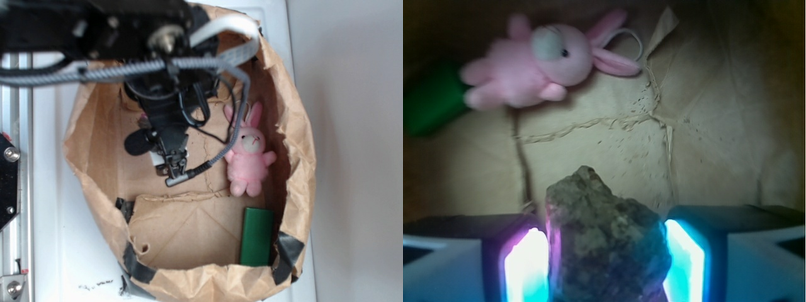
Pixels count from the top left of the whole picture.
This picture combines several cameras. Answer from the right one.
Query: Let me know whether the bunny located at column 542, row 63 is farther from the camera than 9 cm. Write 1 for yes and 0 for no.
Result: 1
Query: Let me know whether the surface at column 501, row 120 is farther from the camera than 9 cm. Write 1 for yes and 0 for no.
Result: 1
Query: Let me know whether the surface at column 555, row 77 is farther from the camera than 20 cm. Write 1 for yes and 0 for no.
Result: 0
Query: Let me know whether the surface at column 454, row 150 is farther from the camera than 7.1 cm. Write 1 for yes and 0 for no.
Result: 1
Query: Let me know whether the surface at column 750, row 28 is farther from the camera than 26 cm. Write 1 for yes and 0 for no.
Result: 0
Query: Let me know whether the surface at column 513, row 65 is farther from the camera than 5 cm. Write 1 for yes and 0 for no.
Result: 1
